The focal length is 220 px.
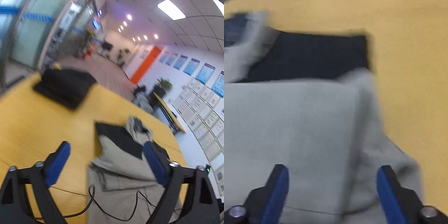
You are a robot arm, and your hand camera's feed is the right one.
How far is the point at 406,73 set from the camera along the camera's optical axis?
0.252 meters

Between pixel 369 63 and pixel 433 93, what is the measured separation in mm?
90

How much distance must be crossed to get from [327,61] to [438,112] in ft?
0.502

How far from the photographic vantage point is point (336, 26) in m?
0.341

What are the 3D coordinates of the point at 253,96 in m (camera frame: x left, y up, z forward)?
(0.091, 0.017, 0.228)

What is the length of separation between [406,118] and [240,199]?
0.180 metres

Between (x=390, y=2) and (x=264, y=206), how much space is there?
400 mm

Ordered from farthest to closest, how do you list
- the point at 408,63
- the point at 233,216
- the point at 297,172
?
1. the point at 408,63
2. the point at 297,172
3. the point at 233,216

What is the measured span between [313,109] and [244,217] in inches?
5.67

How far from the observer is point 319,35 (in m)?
0.326

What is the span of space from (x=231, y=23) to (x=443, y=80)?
39.4 centimetres

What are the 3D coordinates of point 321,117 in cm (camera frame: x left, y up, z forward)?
(1.3, -0.5, 20.0)

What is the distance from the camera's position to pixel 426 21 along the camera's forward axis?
310mm

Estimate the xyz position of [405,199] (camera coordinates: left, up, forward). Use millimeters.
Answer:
(-30, -37, 84)

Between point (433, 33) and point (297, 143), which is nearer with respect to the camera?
point (297, 143)

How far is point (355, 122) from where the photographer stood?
0.193 meters

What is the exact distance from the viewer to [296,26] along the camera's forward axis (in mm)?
370

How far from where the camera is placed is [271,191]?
8.7 cm

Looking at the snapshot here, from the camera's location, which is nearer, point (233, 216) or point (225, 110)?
point (233, 216)

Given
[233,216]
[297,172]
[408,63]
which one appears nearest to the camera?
[233,216]

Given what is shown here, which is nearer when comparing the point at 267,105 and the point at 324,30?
the point at 267,105

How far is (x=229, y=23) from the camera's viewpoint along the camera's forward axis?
1.241 feet

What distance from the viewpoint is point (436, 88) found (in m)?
0.230
